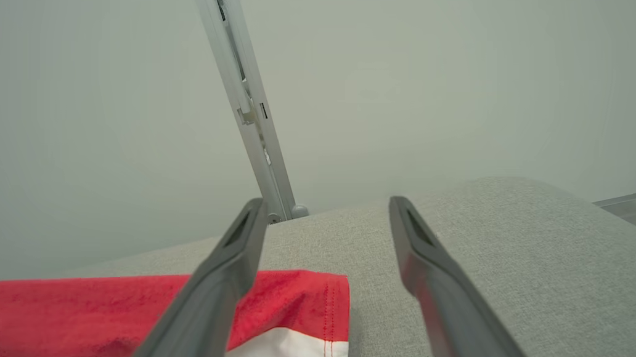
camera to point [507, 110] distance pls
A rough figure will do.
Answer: 68 centimeters
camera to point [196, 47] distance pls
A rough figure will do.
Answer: 60 centimeters
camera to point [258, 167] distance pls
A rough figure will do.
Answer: 71 centimeters
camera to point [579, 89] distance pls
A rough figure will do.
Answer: 67 centimeters
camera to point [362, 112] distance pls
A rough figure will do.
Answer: 68 centimeters
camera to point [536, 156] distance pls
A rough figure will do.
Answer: 73 centimeters
